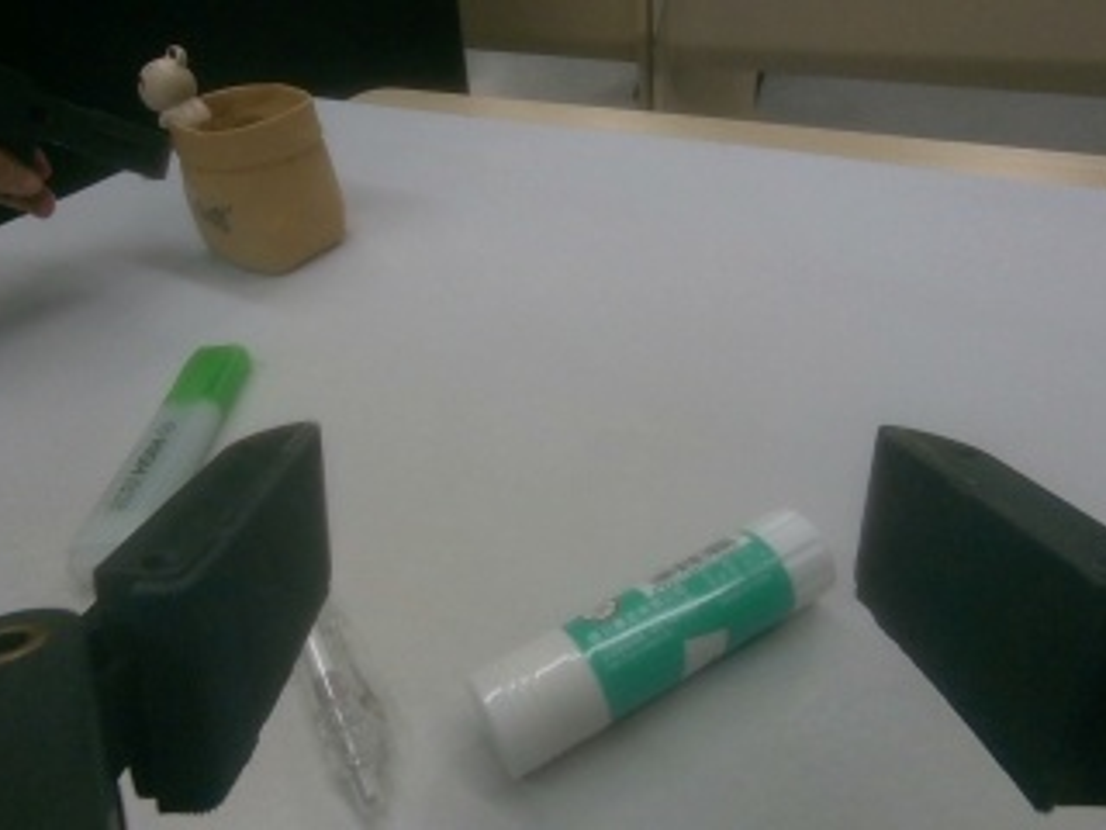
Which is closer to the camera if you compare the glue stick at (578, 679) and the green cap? glue stick
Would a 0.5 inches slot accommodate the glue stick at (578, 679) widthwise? No
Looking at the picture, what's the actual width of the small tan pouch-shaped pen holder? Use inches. 2.9
